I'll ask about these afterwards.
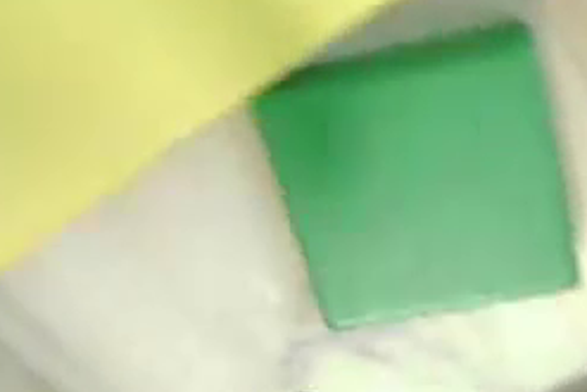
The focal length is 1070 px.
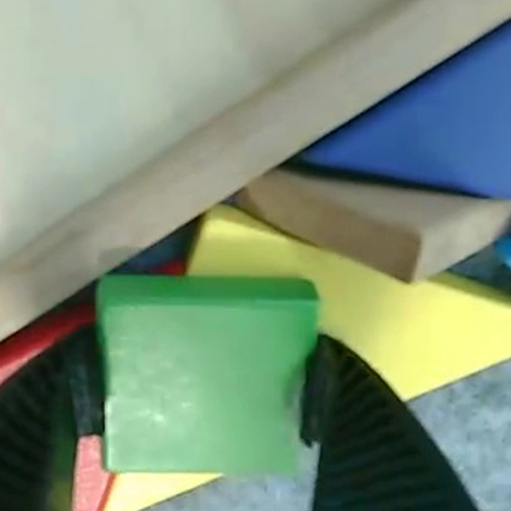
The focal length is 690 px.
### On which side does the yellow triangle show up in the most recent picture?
right

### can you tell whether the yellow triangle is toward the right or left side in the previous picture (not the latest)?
left

